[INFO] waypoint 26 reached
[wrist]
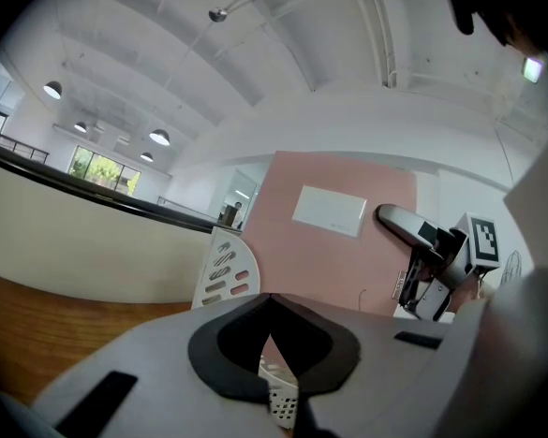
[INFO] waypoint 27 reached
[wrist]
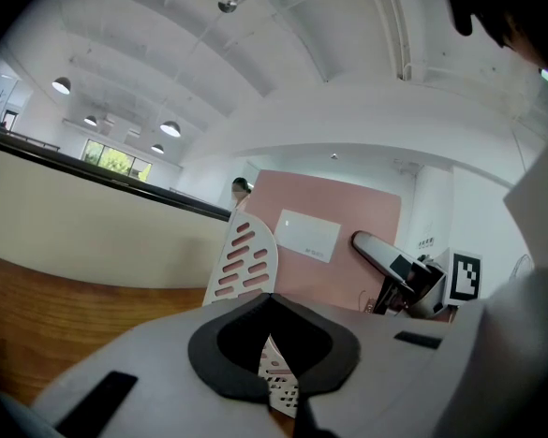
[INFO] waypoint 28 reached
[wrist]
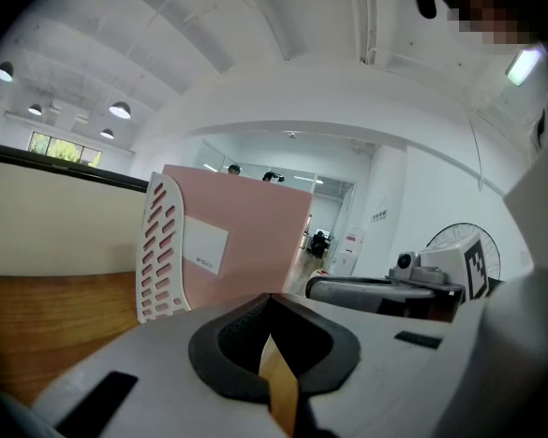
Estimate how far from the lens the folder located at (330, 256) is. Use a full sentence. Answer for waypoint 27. The folder located at (330, 256) is at a depth of 16.5 centimetres.
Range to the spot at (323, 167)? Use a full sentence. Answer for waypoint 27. In camera coordinates, the spot at (323, 167) has a depth of 330.4 centimetres.
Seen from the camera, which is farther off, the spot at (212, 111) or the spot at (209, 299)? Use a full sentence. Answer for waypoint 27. Of the spot at (212, 111) and the spot at (209, 299), the more remote from the camera is the spot at (212, 111).
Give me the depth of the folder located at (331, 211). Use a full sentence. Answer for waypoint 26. Along the camera's viewing axis, the folder located at (331, 211) is 18.4 centimetres out.
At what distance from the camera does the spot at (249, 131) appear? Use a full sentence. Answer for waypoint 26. The spot at (249, 131) lies at roughly 244.3 centimetres from the camera.
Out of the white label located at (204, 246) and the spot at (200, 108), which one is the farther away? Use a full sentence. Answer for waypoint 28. Of the white label located at (204, 246) and the spot at (200, 108), the one farther from the camera is the spot at (200, 108).
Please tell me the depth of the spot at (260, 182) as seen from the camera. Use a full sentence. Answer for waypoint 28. The distance between the lens and the spot at (260, 182) is 15.6 centimetres.
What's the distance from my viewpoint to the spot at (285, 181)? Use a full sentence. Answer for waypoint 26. By my estimate, the spot at (285, 181) is 21.5 centimetres from the camera.
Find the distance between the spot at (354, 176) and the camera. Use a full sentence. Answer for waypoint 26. The z-distance from the camera to the spot at (354, 176) is 18.5 centimetres.
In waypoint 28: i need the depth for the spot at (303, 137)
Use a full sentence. The z-distance from the camera to the spot at (303, 137) is 301.8 centimetres.
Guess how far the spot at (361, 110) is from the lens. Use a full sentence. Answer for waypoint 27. Seen from the camera, the spot at (361, 110) lies at a depth of 133.7 centimetres.
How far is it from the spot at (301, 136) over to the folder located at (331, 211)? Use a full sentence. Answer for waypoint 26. The direct distance between the spot at (301, 136) and the folder located at (331, 211) works out to 198.2 centimetres.
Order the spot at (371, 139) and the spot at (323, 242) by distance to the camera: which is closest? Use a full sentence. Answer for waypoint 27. Between the spot at (371, 139) and the spot at (323, 242), the one closer to the camera is the spot at (323, 242).
